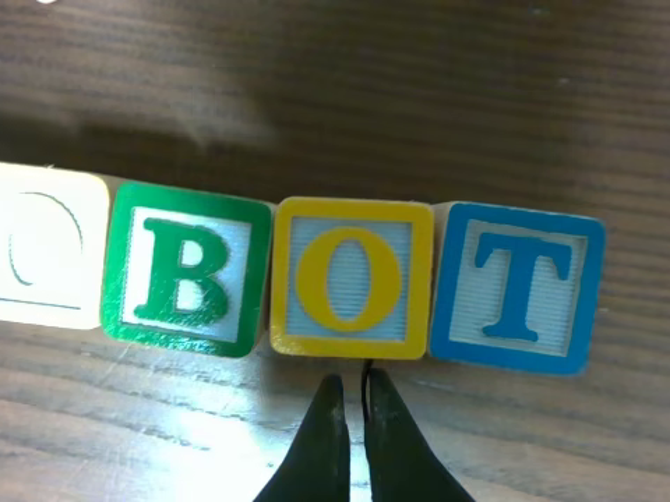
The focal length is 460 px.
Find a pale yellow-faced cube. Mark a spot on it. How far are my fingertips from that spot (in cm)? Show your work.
Where the fingertips would meet: at (343, 415), depth ≈ 9.5 cm
Pale yellow-faced cube: at (28, 211), depth ≈ 8.4 cm
Ahead = object depth - fingertip depth = 8.4 - 9.5 = -1.1 cm
Right of the fingertips ≈ -5.9 cm
Down from the fingertips ≈ -4.2 cm
Total distance = sqrt(ahead^2 + right^2 + down^2) = sqrt((-1.1)^2 + (-5.9)^2 + (-4.2)^2) = 7.3 cm
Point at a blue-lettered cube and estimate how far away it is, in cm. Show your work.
Pixel: (521, 255)
Edges: (438, 278), (597, 299)
Apparent size = sqrt((597 - 438)^2 + (299 - 278)^2) = 160 px
True size ≈ 3.0 cm
Depth = focal length * true size / apparent size = 460 * 3.0 / 160 = 8.6 cm
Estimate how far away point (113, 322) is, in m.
0.086
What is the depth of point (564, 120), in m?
0.112
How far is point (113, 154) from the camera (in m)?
0.113
